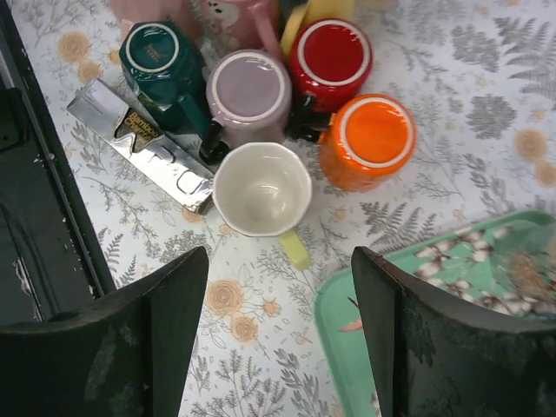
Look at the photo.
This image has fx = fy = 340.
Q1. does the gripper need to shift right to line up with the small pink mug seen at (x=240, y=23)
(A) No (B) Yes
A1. (A) No

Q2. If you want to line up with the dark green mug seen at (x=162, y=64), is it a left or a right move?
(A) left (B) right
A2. (A) left

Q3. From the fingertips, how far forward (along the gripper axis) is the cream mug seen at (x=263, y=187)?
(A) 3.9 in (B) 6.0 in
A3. (B) 6.0 in

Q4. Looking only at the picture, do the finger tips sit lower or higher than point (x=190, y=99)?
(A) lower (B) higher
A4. (A) lower

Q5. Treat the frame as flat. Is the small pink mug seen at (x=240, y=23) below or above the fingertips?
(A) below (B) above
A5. (B) above

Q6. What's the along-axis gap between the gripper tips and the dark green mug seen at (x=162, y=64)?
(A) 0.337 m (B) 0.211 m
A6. (B) 0.211 m

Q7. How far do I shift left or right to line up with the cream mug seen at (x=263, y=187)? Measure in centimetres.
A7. left by 1.5 cm

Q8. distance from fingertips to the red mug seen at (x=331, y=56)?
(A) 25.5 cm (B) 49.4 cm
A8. (A) 25.5 cm

